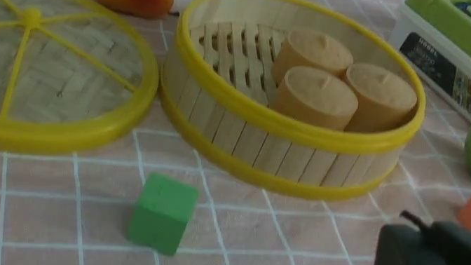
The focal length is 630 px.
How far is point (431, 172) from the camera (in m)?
0.563
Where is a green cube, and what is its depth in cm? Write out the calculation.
Location: (167, 200)
Endpoints: (149, 247), (175, 180)
Apparent span = sqrt((175 - 149)^2 + (247 - 180)^2) = 72 px
Real span: about 4.5 cm
Distance from the camera = focal length * real span / apparent span = 630 * 4.5 / 72 = 39.4 cm
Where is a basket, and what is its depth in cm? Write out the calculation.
Location: (301, 160)
Endpoints: (169, 50), (408, 141)
Apparent span = sqrt((408 - 169)^2 + (141 - 50)^2) = 256 px
Real span: about 19.7 cm
Distance from the camera = focal length * real span / apparent span = 630 * 19.7 / 256 = 48.5 cm
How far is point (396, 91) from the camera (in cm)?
51.7
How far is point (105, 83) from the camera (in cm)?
48.9
